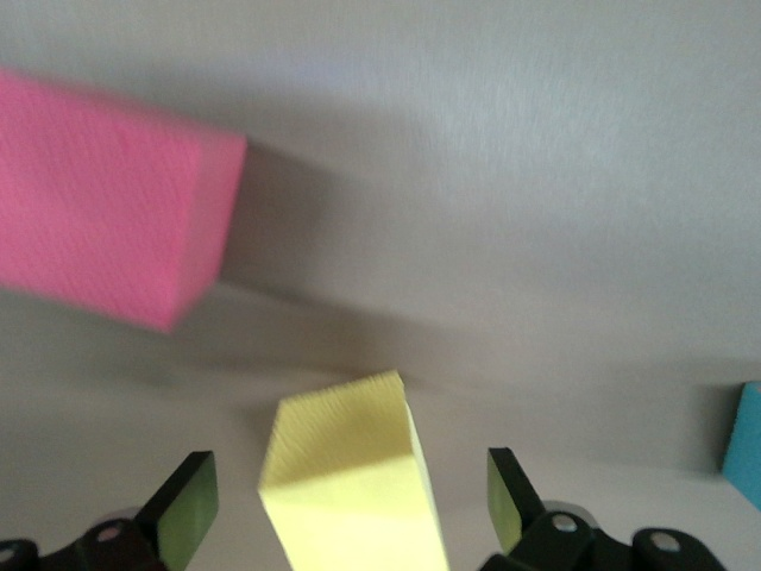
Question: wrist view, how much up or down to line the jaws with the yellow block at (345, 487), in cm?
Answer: down 0.9

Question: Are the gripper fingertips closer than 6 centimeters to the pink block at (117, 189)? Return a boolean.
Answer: false

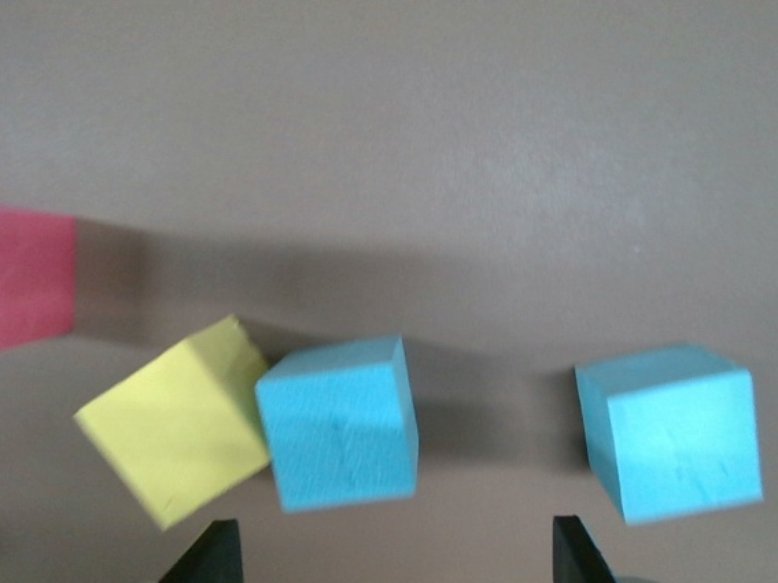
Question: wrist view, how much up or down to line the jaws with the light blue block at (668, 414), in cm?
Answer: up 1.9

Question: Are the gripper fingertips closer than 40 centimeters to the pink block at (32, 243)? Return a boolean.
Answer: true

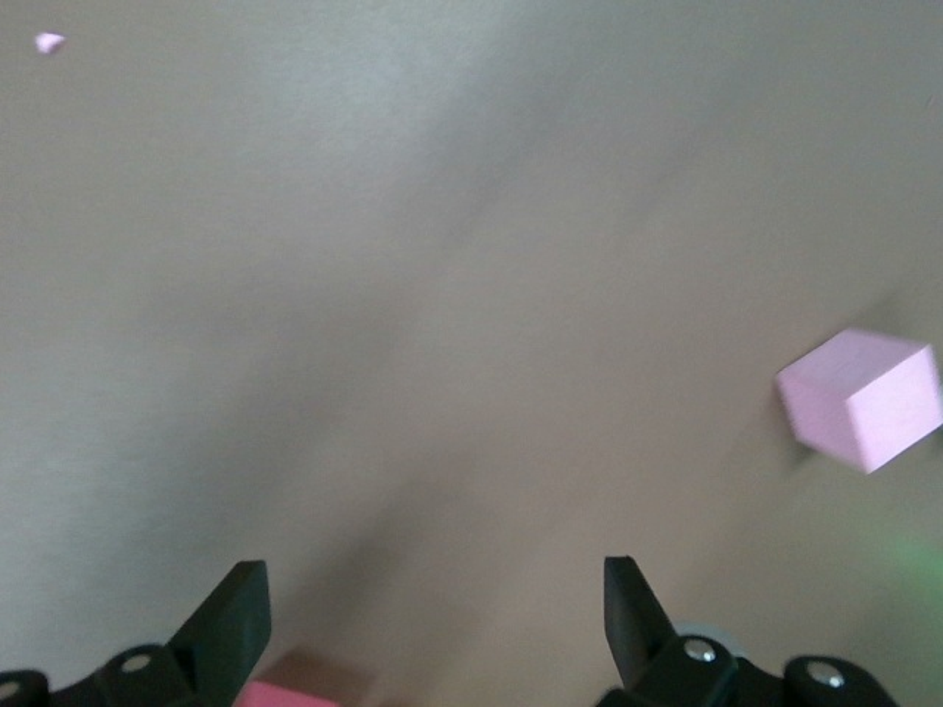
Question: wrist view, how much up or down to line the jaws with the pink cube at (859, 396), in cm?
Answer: up 1.4

